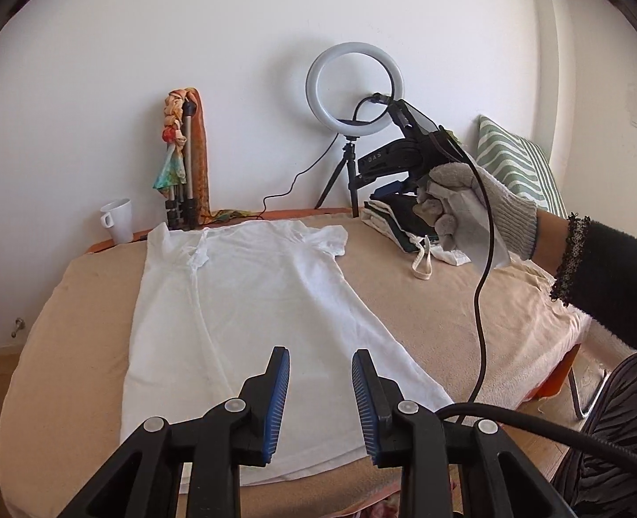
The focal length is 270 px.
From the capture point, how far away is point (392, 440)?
62 millimetres

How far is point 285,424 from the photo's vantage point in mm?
203

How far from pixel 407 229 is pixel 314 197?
1.029ft

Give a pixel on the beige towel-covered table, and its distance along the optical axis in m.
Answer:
(437, 312), 0.364 m

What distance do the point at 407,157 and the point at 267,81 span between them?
467mm

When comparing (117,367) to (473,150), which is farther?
(473,150)

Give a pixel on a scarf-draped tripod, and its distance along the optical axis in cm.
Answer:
(185, 154), 51.2 cm

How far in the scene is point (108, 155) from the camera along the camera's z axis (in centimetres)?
47.0

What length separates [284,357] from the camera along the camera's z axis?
10.6cm

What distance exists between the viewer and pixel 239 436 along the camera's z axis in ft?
0.21

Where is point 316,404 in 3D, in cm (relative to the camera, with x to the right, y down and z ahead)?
(-0.1, 13.2, 22.3)

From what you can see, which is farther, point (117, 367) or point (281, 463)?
point (117, 367)

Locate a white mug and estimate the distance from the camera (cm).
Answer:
[117,219], 48.2 cm

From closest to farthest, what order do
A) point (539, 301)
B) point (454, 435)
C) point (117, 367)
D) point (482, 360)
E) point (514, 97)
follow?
point (454, 435)
point (117, 367)
point (482, 360)
point (539, 301)
point (514, 97)

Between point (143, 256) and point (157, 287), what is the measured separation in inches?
5.78

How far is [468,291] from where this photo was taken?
41.6cm

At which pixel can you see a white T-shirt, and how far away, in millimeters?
(242, 312), 331 millimeters

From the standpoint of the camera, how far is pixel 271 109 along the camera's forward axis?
58.5cm

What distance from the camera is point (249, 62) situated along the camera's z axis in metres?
0.50

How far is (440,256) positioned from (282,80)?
0.54 meters

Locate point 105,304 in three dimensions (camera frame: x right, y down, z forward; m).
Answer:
(-0.335, 0.064, 0.326)
